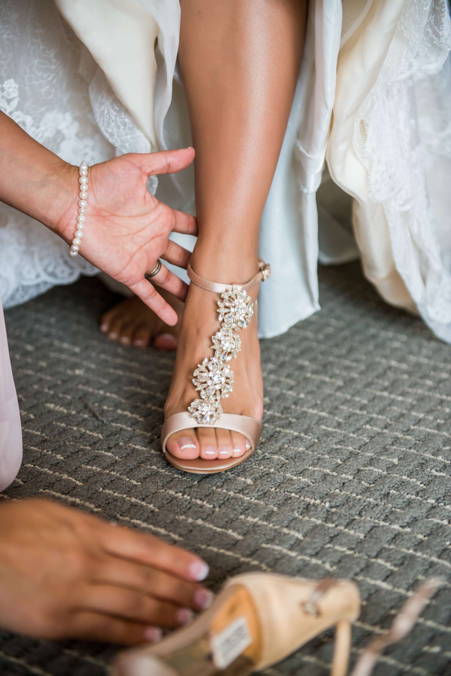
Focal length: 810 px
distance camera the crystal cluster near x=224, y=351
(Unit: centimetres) 66.0 cm.
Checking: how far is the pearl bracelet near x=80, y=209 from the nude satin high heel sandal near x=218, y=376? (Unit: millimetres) 170 mm.
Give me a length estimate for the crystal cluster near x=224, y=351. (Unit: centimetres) 11.3 cm.
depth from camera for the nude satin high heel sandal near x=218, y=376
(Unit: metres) 0.652 m.
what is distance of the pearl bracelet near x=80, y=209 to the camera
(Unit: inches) 24.8 in.
